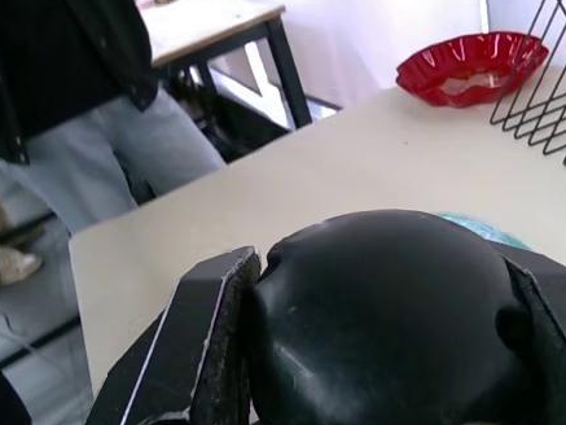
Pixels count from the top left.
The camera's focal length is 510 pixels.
How far do you reckon the surface at (492, 419) is from the surface at (48, 114)? Report lengths in inches. A rough figure will do.
42
Guess how far the surface at (439, 254) is from the lens. Report lengths in inches. A rough figure will do.
3
please estimate depth for the surface at (118, 143)
Report lengths in inches. A rough figure will do.
44
What's the distance to the surface at (48, 114) from the camera position? Report lengths in inches. A rough figure will do.
39
What's the depth to the surface at (531, 49)? Report lengths in inches. A rough figure will do.
30
Where along the depth axis is the surface at (469, 296), counting from the camera? Report lengths in inches. A rough figure will do.
3
If you measured straight from the surface at (531, 49) to the surface at (469, 296) with a ruler, what would you get? Report lengths in inches. A rough figure will do.
33
